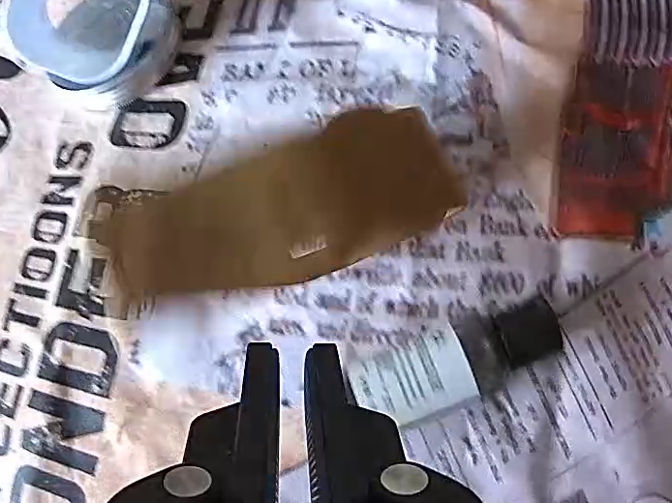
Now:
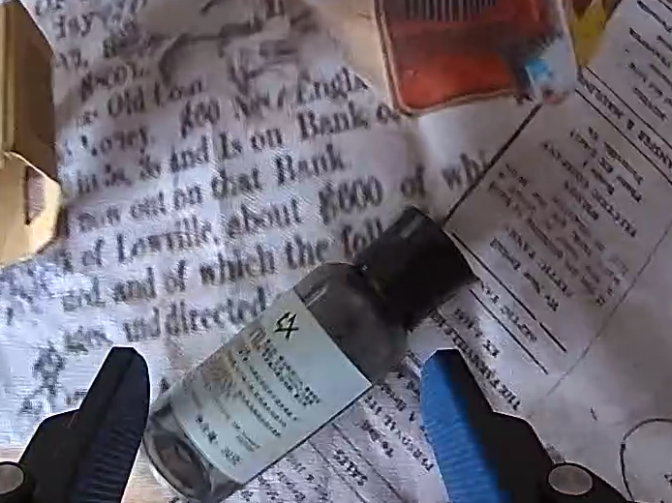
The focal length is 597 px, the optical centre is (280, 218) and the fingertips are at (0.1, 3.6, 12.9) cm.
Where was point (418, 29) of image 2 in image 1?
[579, 177]
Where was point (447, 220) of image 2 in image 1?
[562, 316]
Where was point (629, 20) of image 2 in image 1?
out of view
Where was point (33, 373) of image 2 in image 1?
[235, 339]
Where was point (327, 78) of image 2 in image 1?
[508, 195]
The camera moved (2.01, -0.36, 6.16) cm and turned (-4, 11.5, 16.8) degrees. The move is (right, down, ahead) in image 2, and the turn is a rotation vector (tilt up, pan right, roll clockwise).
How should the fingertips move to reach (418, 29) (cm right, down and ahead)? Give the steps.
Match in image 1: (579, 177)
Lens distortion: too large to triangulate
Estimated depth ≈ 14.9 cm
Right of the camera ≈ 3.7 cm
Down from the camera ≈ -5.0 cm
From the fingertips = (right, down, depth) − fingertips = (3.7, -5.0, 14.9) − (0.1, 3.6, 12.9) = (3.6, -8.6, 2.0) cm
Between the fingers? no
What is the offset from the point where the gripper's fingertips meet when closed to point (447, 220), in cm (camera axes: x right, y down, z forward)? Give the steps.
Match in image 1: (562, 316)
Lens distortion: too large to triangulate
Estimated depth ≈ 13.7 cm
Right of the camera ≈ 4.0 cm
Down from the camera ≈ 0.0 cm
From the fingertips = (right, down, depth) − fingertips = (4.0, 0.0, 13.7) − (0.1, 3.6, 12.9) = (3.9, -3.6, 0.8) cm
Between the fingers? no
